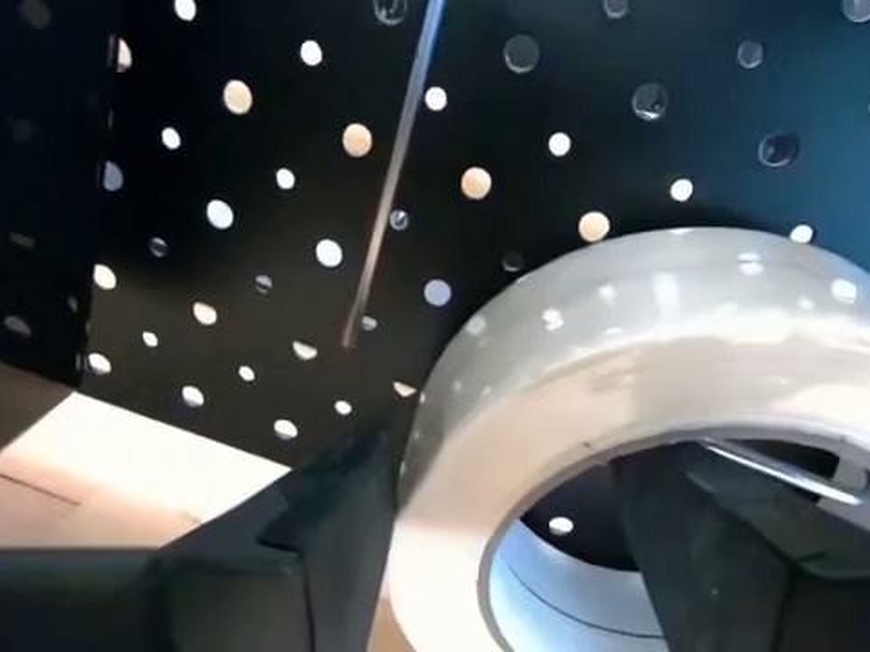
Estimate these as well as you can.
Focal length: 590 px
If I wanted my jaws lined up with the white tape roll located at 684,332, how far would I slide sideways? [cm] Digits only. Count right as positive.

2.1

What's the image-vertical offset of the white tape roll located at 684,332 from the gripper's line in the wrist camera? [cm] Digits only. Count down as positive.

-2.7

